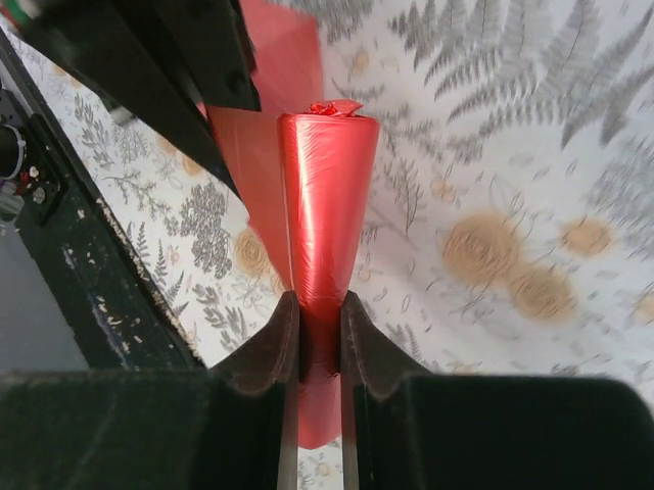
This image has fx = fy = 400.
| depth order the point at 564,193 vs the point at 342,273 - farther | The point at 564,193 |
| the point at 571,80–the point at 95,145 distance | 43.9 cm |
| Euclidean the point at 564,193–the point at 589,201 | 1.3 cm |
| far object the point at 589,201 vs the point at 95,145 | The point at 95,145 |
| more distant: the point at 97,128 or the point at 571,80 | The point at 97,128 |
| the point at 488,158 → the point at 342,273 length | 16.1 cm |
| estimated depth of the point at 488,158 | 24.1 cm |
